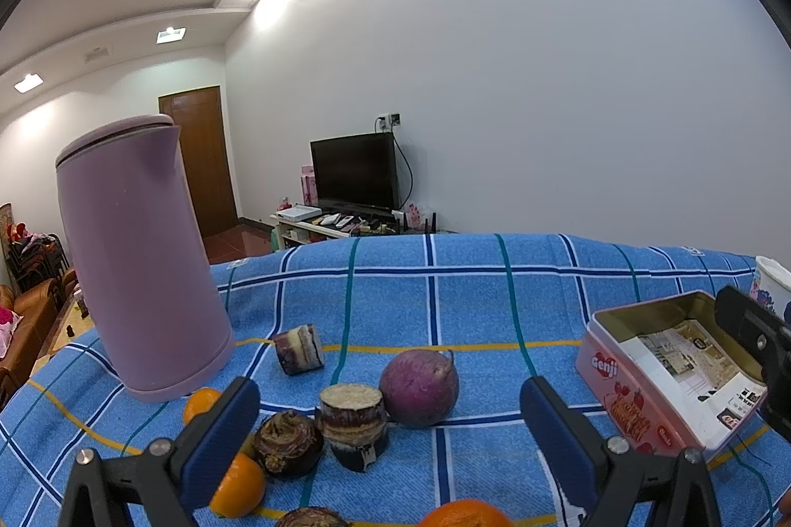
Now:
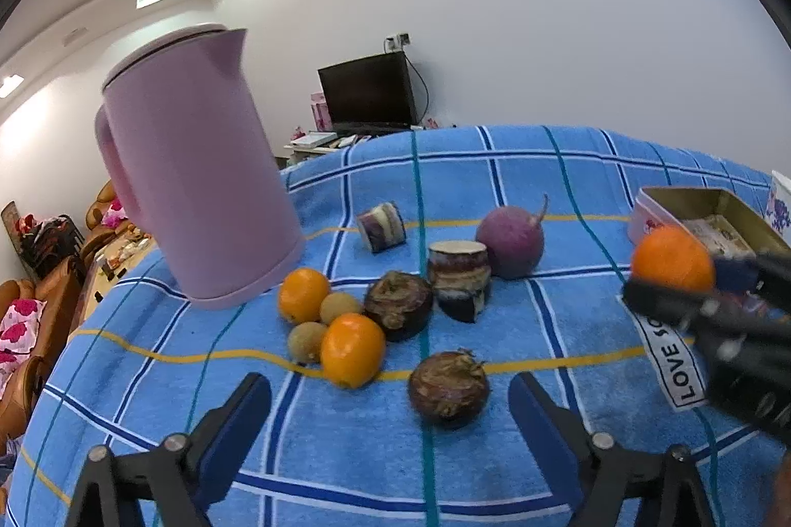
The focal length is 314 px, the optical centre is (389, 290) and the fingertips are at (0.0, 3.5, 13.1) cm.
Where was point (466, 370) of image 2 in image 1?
out of view
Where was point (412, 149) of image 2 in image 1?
[350, 261]
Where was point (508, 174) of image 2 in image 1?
[446, 295]
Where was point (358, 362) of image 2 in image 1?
[231, 499]
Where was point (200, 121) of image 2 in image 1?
[131, 221]
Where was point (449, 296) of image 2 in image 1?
[336, 446]
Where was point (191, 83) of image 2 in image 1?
[125, 182]
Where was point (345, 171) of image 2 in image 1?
[281, 277]
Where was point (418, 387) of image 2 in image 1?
out of view
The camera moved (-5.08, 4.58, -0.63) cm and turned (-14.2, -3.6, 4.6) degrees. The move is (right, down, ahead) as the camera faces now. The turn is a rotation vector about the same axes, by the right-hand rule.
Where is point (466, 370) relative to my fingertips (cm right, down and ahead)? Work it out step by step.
Match in image 1: out of view, so can't triangulate
Depth ≈ 14.4 cm
Right of the camera ≈ 3.7 cm
Down from the camera ≈ 3.9 cm
From the fingertips = (right, down, depth) - fingertips = (3.7, 3.9, 14.4) - (0.0, 3.5, 13.1) = (3.7, 0.4, 1.3) cm
Is that point where the fingertips would close? maybe
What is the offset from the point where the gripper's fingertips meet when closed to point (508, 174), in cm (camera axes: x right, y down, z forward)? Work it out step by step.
Match in image 1: (446, 295)
Lens distortion: too large to triangulate
Depth ≈ 28.7 cm
Right of the camera ≈ 12.1 cm
Down from the camera ≈ -11.8 cm
From the fingertips = (right, down, depth) - fingertips = (12.1, -11.8, 28.7) - (0.0, 3.5, 13.1) = (12.1, -15.3, 15.6) cm
Is that point where the fingertips would close? no
